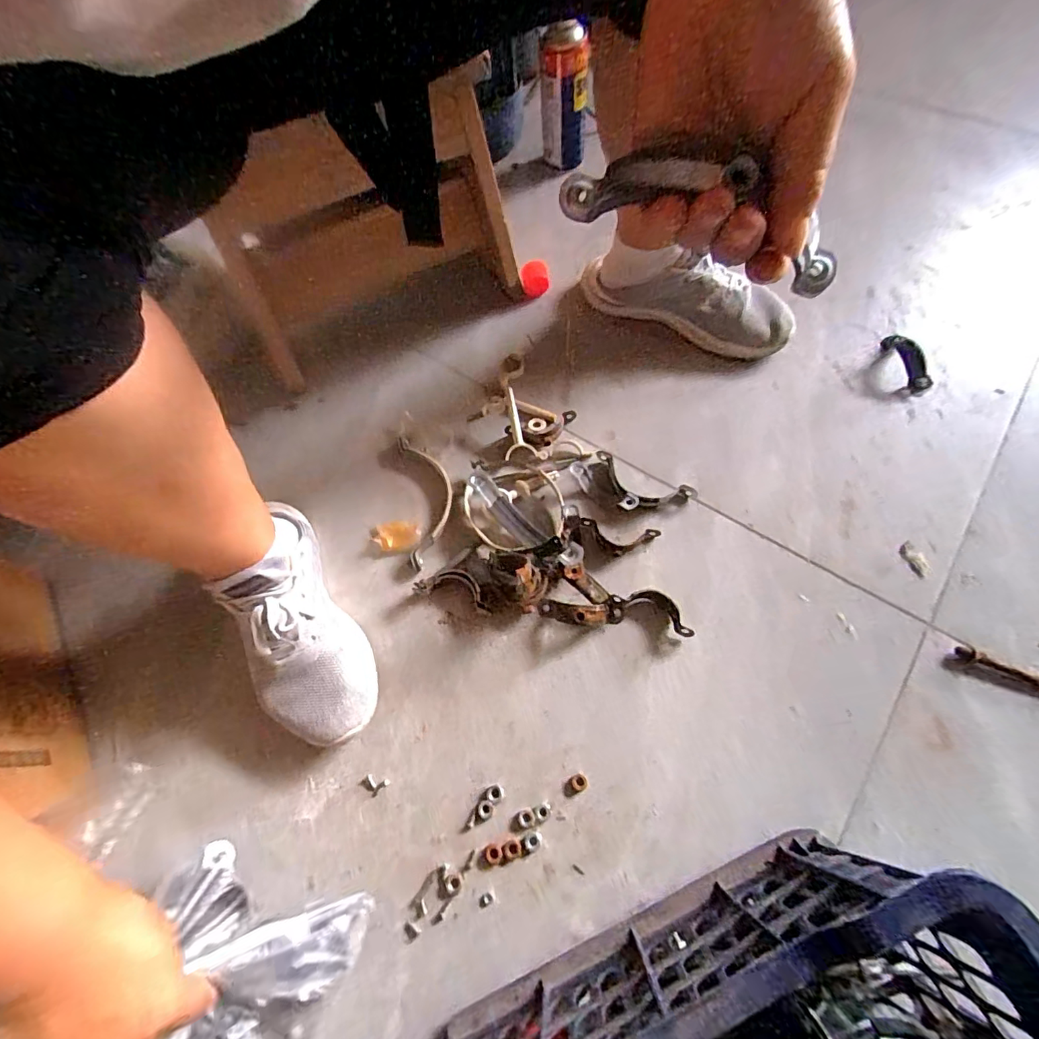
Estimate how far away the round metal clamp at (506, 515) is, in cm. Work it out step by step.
Opposite edges: (462, 509), (564, 509)
True size ≈ 10.8 cm
Size in pixels = 564 - 462 = 102 px
Focal length ≈ 500 px
Distance from the camera = focal length · true size / size in pixels = 500 · 10.8 / 102 = 52.9 cm
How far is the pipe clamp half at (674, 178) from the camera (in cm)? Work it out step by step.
Opposite edges: (558, 193), (765, 168)
True size ≈ 9.8 cm
Size in pixels = √((765 - 558)² + (193 - 168)²) = 209 px
Distance from the camera = focal length · true size / size in pixels = 500 · 9.8 / 209 = 23.4 cm
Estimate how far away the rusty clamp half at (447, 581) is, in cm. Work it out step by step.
Opposite edges: (412, 587), (488, 608)
True size ≈ 8.0 cm
Size in pixels = √((488 - 412)² + (608 - 587)²) = 79 px
Distance from the camera = focal length · true size / size in pixels = 500 · 8.0 / 79 = 50.6 cm
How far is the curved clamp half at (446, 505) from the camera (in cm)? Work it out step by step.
Opposite edges: (403, 433), (418, 574)
True size ≈ 15.5 cm
Size in pixels = √((418 - 403)² + (574 - 433)²) = 142 px
Distance from the camera = focal length · true size / size in pixels = 500 · 15.5 / 142 = 54.6 cm
